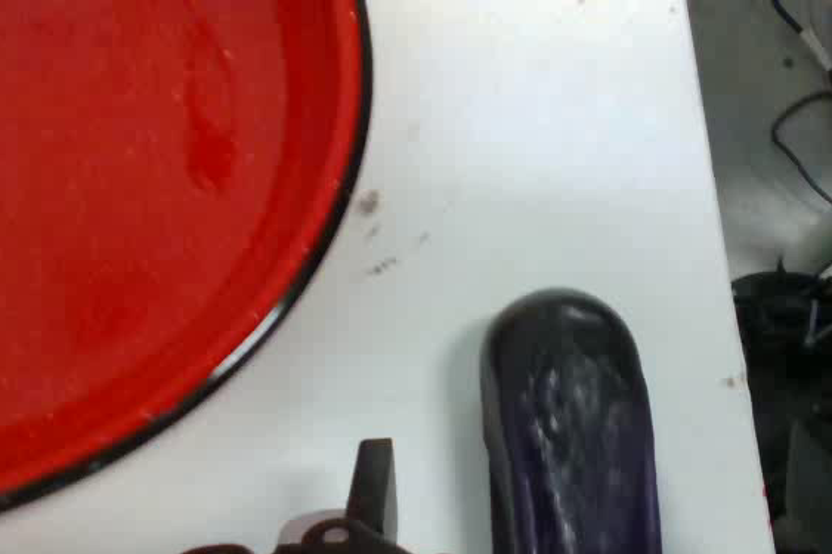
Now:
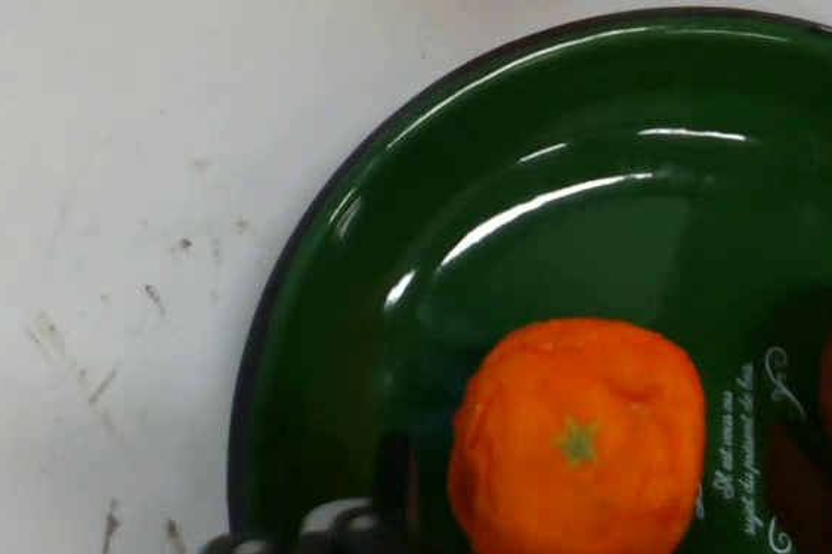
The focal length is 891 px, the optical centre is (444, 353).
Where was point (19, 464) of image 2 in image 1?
out of view
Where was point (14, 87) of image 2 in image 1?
out of view
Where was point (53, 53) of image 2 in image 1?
out of view
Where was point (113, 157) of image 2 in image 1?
out of view
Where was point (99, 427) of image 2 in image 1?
out of view
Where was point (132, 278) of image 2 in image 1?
out of view
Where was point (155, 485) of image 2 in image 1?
out of view
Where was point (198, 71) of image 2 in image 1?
out of view
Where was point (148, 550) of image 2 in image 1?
out of view
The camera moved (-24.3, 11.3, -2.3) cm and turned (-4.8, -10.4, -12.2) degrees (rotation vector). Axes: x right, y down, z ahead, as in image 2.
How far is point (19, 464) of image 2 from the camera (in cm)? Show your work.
Same point in image 1: out of view, so can't triangulate
Depth ~ 23.8 cm
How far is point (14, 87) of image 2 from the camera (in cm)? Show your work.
Same point in image 1: out of view, so can't triangulate
Depth ~ 26.7 cm
